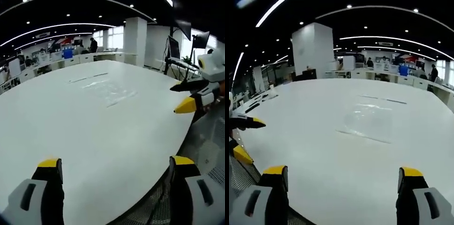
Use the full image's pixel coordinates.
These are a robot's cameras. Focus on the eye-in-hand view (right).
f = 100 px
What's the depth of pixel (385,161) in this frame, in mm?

188 mm

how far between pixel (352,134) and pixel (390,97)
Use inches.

16.2 in

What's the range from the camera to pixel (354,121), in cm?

34.0 cm

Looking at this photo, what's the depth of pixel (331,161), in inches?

7.9 in

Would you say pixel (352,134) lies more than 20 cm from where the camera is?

yes

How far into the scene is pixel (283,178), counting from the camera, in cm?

6.5 cm

